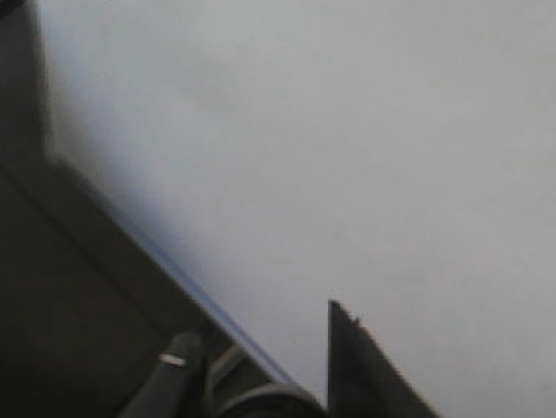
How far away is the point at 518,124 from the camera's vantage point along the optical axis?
32.9cm

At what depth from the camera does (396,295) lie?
427 millimetres

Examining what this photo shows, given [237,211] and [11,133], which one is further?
[11,133]

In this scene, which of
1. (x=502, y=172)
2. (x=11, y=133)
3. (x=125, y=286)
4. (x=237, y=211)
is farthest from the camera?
(x=125, y=286)

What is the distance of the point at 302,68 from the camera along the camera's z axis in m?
0.43

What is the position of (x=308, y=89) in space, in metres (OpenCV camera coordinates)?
(0.018, -0.073, 0.437)

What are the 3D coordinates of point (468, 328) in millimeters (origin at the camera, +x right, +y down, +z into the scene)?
(100, 63, 388)

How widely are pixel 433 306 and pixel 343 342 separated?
1.013ft

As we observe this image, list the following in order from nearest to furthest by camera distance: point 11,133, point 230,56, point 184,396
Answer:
1. point 184,396
2. point 230,56
3. point 11,133

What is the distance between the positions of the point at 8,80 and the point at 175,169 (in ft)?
1.23

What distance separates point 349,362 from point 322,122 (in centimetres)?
34.1

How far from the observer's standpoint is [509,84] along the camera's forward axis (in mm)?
328

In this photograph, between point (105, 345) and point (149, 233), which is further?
point (105, 345)

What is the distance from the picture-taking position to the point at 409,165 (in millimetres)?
390

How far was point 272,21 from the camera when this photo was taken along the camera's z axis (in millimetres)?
444

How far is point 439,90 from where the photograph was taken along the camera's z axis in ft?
1.18

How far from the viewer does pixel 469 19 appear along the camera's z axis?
335 millimetres

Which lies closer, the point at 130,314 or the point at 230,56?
the point at 230,56

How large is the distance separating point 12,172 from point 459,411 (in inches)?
27.70

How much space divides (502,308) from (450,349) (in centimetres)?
5.0

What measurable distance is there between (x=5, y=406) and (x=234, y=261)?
750mm

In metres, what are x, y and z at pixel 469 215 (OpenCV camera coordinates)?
(0.096, 0.003, 0.365)

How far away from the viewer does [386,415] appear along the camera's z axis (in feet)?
0.28
